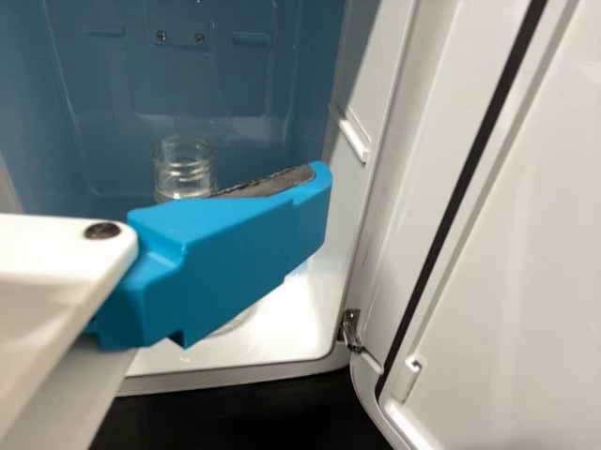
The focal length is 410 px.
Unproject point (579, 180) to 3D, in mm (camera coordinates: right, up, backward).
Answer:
(94, 15, -137)

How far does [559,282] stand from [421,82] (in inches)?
3.74

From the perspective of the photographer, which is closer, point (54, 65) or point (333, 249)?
point (333, 249)

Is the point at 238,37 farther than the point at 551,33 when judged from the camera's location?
Yes

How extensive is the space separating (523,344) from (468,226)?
0.178 ft

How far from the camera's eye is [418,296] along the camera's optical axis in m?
0.210

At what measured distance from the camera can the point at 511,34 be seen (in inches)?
5.39

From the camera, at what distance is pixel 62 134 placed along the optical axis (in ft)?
1.123

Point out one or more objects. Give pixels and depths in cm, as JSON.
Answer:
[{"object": "flask", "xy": [183, 168], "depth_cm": 22.8}, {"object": "open door", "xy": [526, 235], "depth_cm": 15.8}]

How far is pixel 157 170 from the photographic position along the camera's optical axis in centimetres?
23.1

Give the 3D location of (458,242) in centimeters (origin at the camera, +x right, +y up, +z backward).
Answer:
(7.1, -0.7, -18.0)

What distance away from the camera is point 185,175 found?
0.230 metres

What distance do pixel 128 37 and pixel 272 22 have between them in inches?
4.60

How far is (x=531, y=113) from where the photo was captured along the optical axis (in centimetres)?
14.3

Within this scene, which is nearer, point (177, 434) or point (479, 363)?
point (479, 363)

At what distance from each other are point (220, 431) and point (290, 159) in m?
0.252

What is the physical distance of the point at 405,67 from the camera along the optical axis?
0.171m

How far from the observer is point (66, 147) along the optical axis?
350mm
